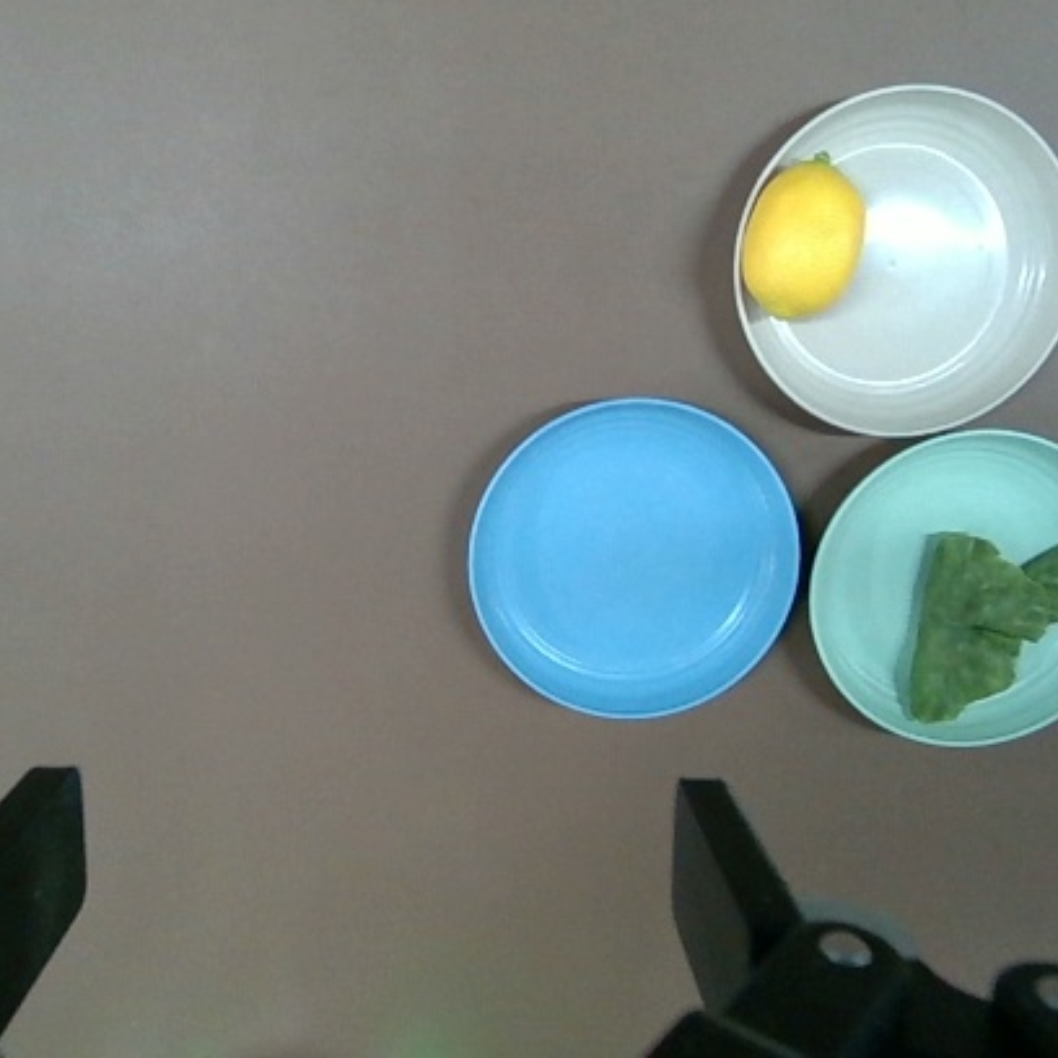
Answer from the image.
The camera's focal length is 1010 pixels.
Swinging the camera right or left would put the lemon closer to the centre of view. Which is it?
Right

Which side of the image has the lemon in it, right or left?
Right

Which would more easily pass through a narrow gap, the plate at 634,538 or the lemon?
The lemon

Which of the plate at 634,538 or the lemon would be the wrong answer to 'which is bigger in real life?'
The lemon

